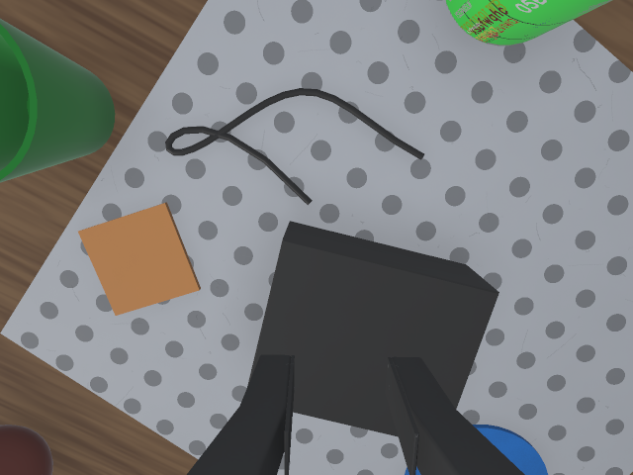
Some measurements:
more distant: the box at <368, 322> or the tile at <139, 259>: the tile
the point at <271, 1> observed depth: 9.5 in
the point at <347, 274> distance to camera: 8.7 in
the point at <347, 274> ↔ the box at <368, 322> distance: 1.1 in
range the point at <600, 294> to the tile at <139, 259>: 11.8 in
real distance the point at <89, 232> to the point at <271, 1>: 7.1 in
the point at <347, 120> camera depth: 10.0 in
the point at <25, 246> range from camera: 10.8 in
